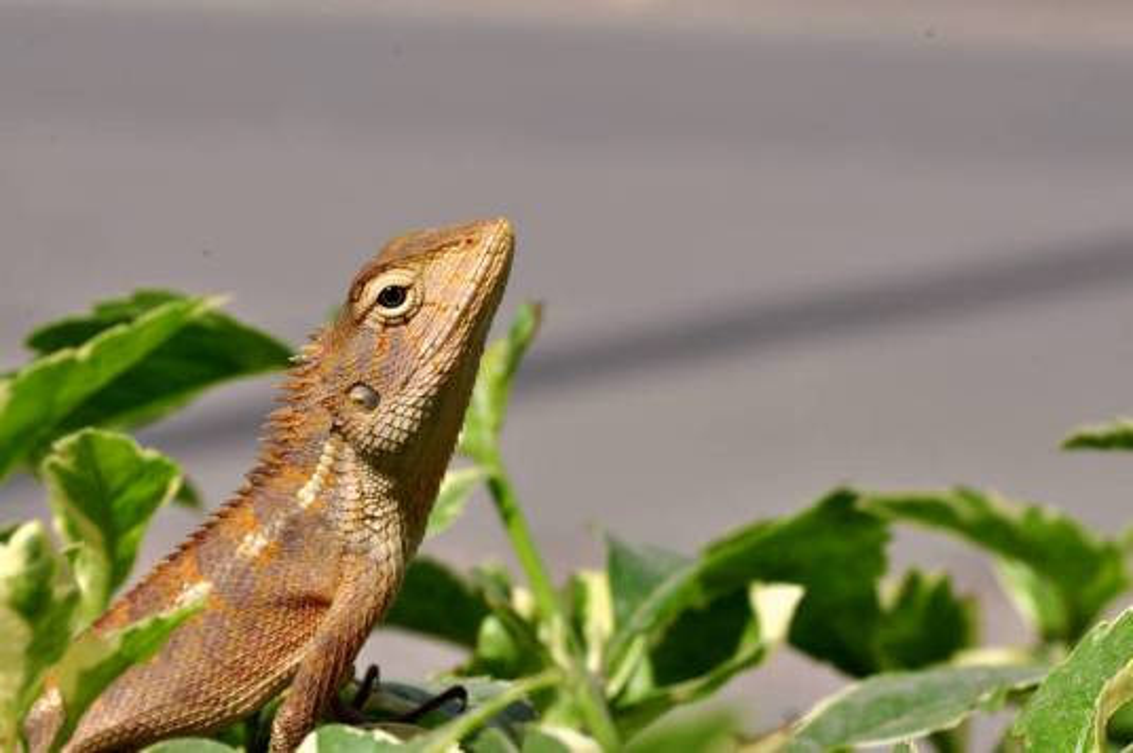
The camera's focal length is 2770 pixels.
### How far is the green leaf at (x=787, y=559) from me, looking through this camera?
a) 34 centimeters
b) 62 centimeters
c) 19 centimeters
a

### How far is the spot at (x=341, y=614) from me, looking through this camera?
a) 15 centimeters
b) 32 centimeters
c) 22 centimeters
b

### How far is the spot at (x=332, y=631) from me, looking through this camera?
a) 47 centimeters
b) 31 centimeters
b

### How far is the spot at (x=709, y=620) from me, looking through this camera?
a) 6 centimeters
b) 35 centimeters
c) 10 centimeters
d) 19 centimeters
b

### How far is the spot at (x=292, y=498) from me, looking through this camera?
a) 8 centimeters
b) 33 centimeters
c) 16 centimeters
b

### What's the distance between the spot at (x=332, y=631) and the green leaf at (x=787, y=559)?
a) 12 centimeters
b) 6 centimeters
b

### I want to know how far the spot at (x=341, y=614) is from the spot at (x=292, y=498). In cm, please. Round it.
2 centimeters

